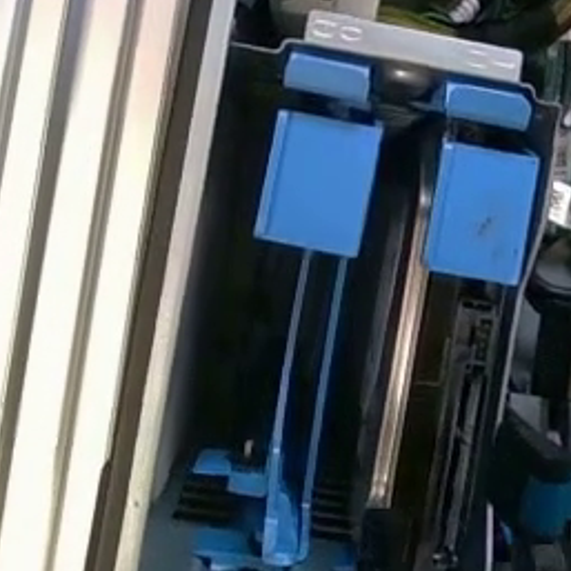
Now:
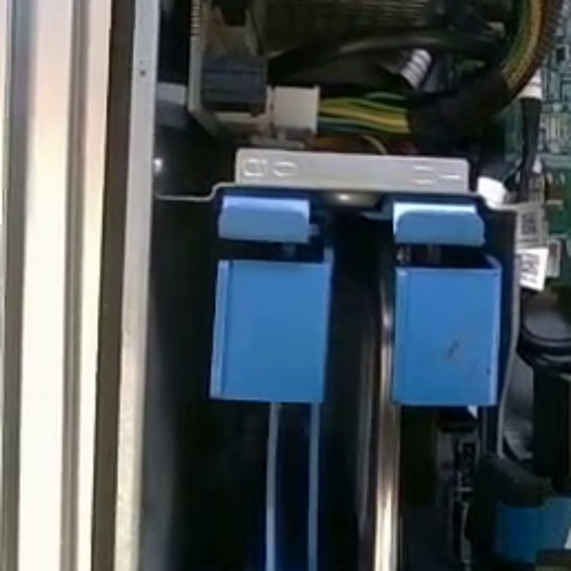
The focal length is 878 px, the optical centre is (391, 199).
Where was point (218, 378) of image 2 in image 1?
[265, 214]
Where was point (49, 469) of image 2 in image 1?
[59, 351]
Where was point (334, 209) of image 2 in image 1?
[387, 91]
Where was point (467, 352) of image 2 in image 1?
[498, 230]
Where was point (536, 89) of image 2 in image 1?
out of view
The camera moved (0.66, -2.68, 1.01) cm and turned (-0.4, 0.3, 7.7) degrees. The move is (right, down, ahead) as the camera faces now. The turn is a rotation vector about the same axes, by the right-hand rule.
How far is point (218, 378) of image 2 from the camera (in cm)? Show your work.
Same point in image 1: (265, 214)
Lens distortion: small
Without the rotation = (265, 214) rotated by (0.4, -0.3, -7.7) degrees = (263, 225)
Shift in y = 225 - 378 = -153 px
Pixels from centre = 225 - 199 = 26 px
Depth = (focal length · move down - pixels from centre · move ahead) / shift = (878 · (-2.68) - 26 · 1.01) / (-153) = (-2353.04 - 26.26) / (-153) = -2379.3 / (-153) = 15.6 cm
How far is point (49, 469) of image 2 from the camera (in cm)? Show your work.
Same point in image 1: (59, 351)
Lens distortion: small
Without the rotation = (59, 351) rotated by (0.4, -0.3, -7.7) degrees = (77, 388)
Shift in y = 388 - 469 = -81 px
Pixels from centre = 388 - 199 = 189 px
Depth = (focal length · move down - pixels from centre · move ahead) / shift = (878 · (-2.68) - 189 · 1.01) / (-81) = (-2353.04 - 190.89) / (-81) = -2543.93 / (-81) = 31.4 cm
